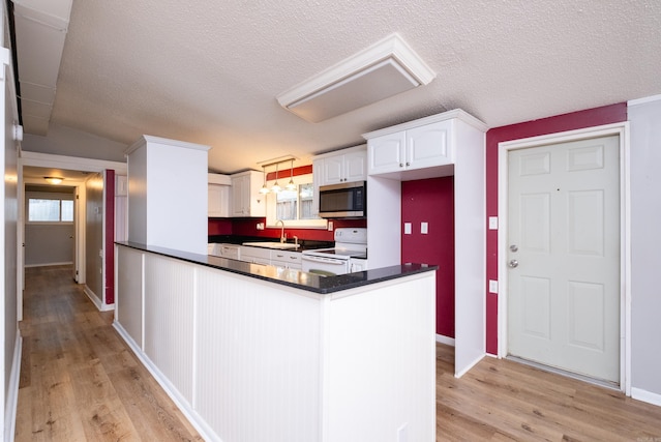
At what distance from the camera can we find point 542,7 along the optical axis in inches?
62.2

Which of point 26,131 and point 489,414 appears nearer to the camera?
point 489,414

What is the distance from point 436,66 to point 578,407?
248 centimetres

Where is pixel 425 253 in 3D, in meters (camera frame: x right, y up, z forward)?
(1.02, -0.34, 3.37)

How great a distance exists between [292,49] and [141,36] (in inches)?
47.5

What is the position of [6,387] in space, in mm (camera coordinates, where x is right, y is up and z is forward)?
(-1910, -982, 1849)

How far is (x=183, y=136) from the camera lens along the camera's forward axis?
172 inches

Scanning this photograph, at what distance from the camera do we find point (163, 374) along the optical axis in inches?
92.6

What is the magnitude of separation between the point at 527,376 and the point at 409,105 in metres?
2.41

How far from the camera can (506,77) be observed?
2.14 meters

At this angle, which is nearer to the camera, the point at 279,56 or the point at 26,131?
the point at 279,56

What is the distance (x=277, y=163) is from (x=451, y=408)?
3915mm

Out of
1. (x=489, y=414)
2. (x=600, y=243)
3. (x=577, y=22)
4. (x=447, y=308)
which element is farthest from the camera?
(x=447, y=308)

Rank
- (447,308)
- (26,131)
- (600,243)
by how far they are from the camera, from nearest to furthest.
1. (600,243)
2. (447,308)
3. (26,131)

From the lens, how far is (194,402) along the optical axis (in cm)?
192

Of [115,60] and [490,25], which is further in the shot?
[115,60]

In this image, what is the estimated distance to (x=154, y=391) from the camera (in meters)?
2.27

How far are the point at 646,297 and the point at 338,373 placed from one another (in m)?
2.38

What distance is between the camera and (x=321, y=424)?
1143 mm

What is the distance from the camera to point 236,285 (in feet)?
5.09

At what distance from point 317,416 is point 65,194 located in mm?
10328

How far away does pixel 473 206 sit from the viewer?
275cm

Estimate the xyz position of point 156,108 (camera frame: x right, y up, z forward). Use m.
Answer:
(-2.00, 1.30, 3.61)
